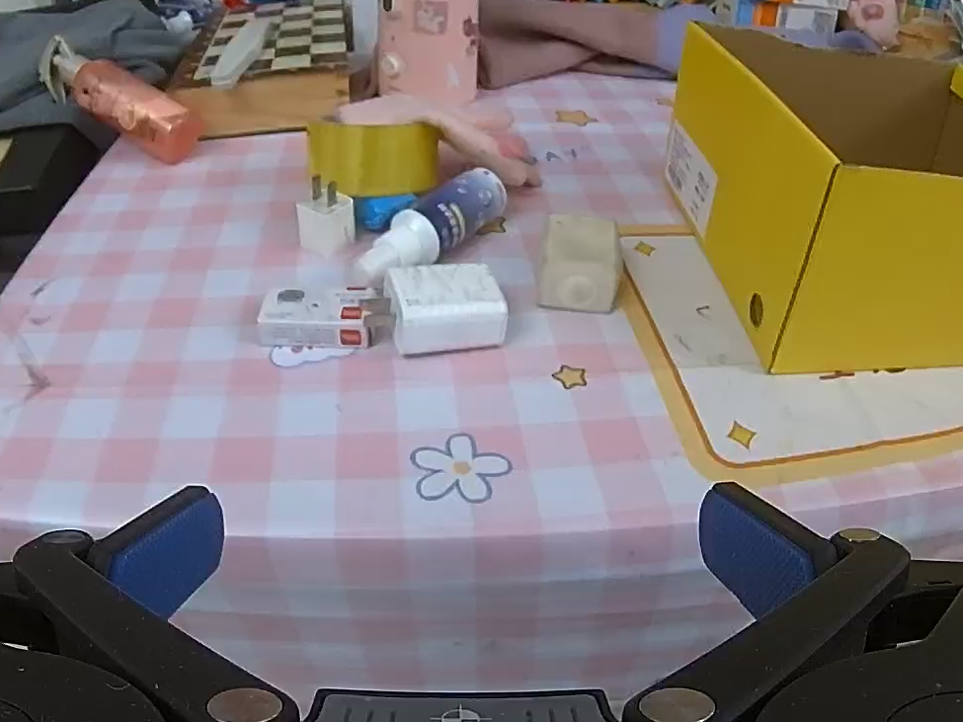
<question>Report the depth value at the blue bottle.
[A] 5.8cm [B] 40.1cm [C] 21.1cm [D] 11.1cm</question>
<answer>[B]</answer>
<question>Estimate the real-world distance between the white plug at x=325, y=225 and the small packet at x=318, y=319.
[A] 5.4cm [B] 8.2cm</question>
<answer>[B]</answer>
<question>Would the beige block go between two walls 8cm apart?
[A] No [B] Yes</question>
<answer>[B]</answer>
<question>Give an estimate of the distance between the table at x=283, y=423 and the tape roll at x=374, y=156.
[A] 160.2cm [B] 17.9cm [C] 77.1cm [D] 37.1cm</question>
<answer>[B]</answer>
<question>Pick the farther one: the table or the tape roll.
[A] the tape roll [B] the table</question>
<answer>[A]</answer>
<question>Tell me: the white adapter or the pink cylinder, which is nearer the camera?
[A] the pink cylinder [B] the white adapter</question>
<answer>[B]</answer>
